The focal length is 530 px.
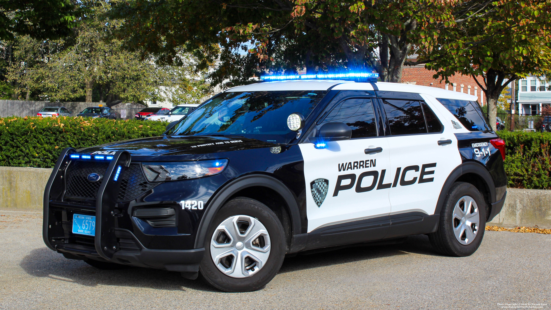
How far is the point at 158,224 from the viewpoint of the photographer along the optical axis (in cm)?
397

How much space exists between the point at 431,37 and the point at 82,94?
41224 mm

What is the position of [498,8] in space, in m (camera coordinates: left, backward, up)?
(-4.78, -11.31, 3.14)

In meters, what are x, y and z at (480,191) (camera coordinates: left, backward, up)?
(-2.47, -6.35, -0.44)

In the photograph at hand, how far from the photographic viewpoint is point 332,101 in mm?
5062

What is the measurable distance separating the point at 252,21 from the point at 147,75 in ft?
110

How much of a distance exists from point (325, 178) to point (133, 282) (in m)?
1.95

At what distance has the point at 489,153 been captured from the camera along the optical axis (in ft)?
20.5

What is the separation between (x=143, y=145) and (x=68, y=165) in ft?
2.12

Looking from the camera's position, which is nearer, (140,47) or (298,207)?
(298,207)

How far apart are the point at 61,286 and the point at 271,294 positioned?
1.82 meters

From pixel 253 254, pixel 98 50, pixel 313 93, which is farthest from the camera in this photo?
pixel 98 50

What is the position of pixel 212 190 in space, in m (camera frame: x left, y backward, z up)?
(0.49, -4.07, -0.27)

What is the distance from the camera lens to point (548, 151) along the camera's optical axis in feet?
26.6

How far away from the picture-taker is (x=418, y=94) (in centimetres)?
591

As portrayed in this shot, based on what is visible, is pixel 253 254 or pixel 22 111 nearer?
pixel 253 254

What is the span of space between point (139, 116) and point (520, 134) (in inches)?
1383

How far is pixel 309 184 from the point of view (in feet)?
15.2

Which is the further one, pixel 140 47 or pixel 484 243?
pixel 140 47

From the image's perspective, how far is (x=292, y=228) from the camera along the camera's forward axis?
459 centimetres

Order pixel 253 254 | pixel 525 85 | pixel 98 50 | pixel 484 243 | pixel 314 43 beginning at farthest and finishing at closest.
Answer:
pixel 525 85 > pixel 98 50 > pixel 314 43 > pixel 484 243 > pixel 253 254

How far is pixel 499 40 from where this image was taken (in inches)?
464

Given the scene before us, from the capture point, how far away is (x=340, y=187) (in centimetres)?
484
